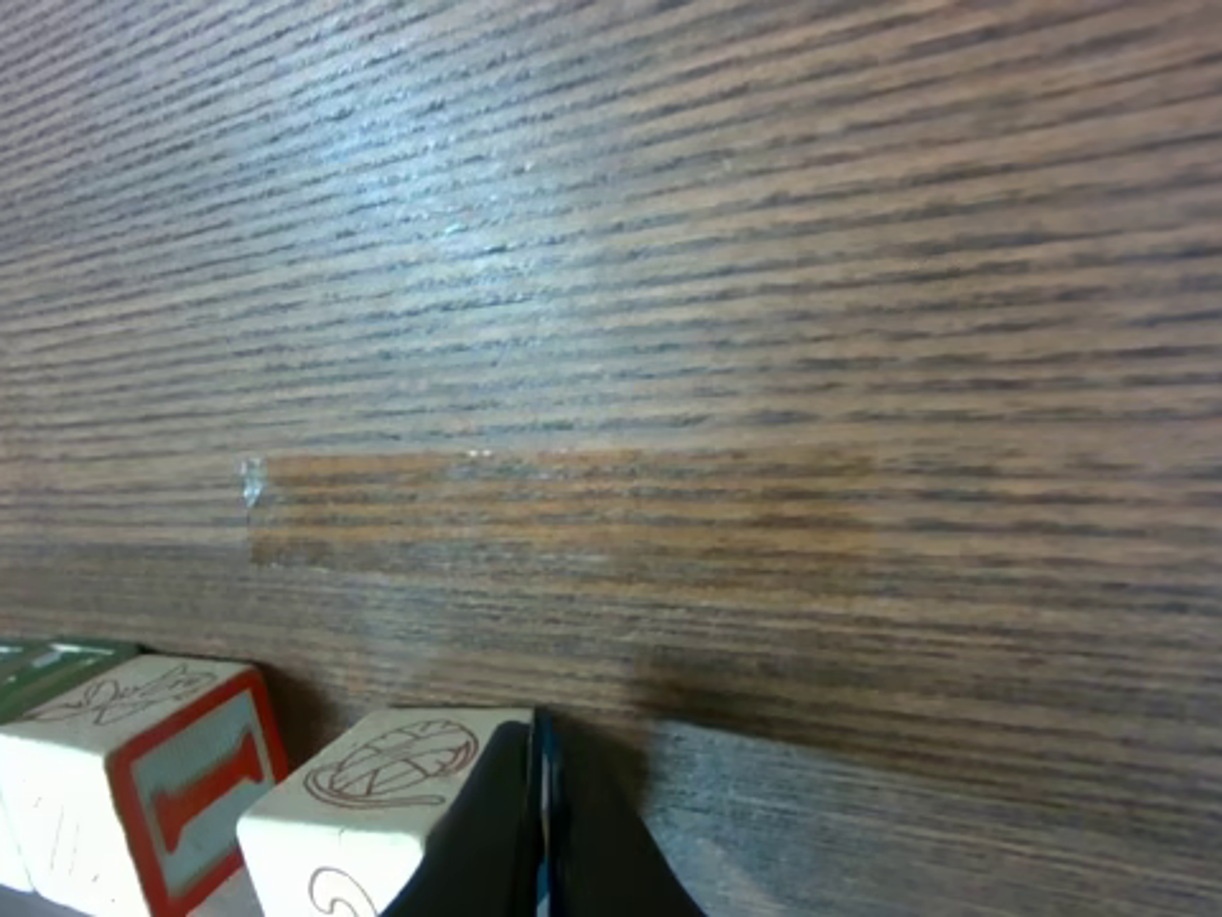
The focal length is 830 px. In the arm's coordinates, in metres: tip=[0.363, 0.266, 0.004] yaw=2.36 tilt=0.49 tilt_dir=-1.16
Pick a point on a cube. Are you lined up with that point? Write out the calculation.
Cube: pixel (141, 760)
Where the gripper would land: (589, 704)
Offset right in the image ≈ -0.058 m
Offset up in the image ≈ -0.013 m
Image right, in the arm's axes = (cos(yaw), sin(yaw)) = (cos(2.36), sin(2.36)) = (-0.710, 0.704)
Image up, in the arm's axes = (-sin(yaw), cos(yaw)) = (-0.704, -0.710)
Move = offset right · image right + offset up · image up = -0.058 · (-0.710, 0.704) + (-0.013) · (-0.704, -0.710) = (0.050, -0.032) m
Target = tip + move = (0.363, 0.266) + (0.050, -0.032) = (0.413, 0.234) m
Length of the move = √(0.050² + (-0.032)²) = 0.059 m
Lined up (within 0.02 m)? 0.059 ≥ 0.02, so no
